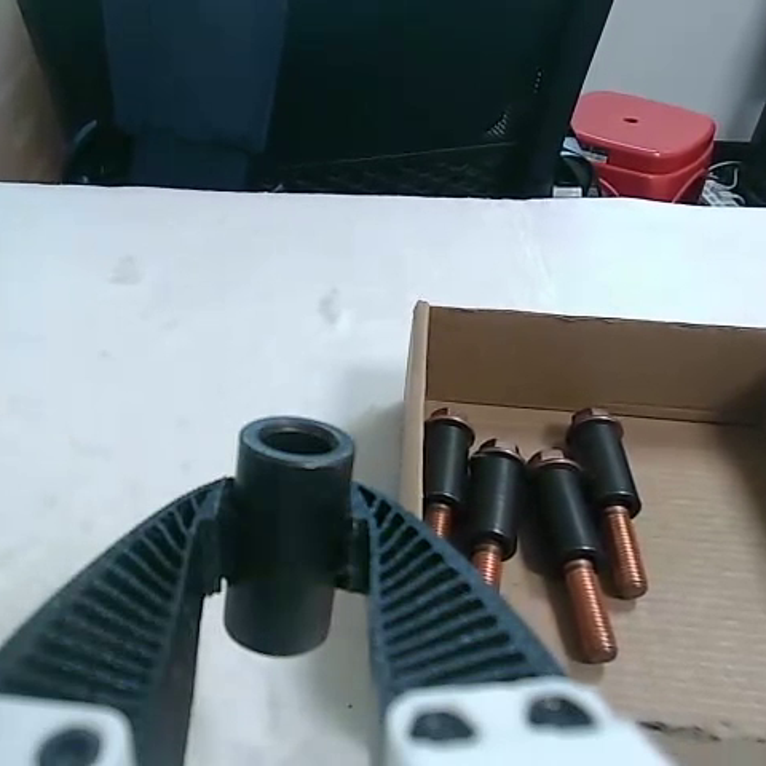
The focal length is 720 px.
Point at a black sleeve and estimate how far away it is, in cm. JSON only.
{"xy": [291, 469], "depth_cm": 11.9}
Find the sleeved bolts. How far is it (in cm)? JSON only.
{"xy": [493, 501], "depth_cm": 24.1}
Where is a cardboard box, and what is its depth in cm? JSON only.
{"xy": [687, 363], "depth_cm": 27.3}
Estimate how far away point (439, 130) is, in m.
0.64
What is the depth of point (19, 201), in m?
0.45
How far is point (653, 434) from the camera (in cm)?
28.5
